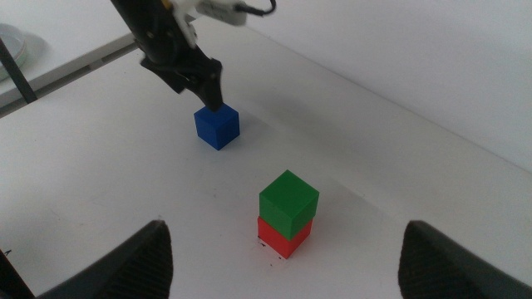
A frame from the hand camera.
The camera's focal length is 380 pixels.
| the blue cube at (217, 125) to the pale dish at (15, 41) straight line | 496 millimeters |
| the green cube at (289, 200) depth | 421 millimeters |
| more distant: the pale dish or the blue cube at (217, 125) | the pale dish |
| the red cube at (281, 239) depth from viewpoint | 459 millimeters |
